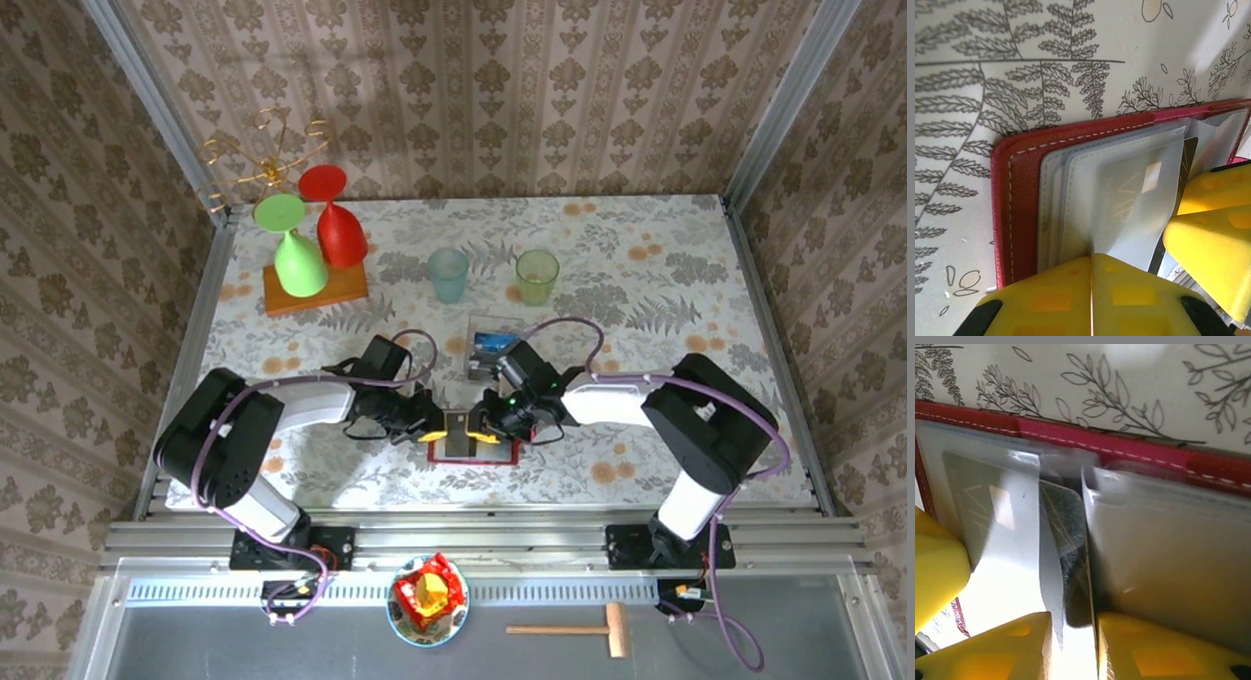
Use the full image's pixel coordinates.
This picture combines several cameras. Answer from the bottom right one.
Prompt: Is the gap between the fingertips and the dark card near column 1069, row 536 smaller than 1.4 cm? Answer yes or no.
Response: no

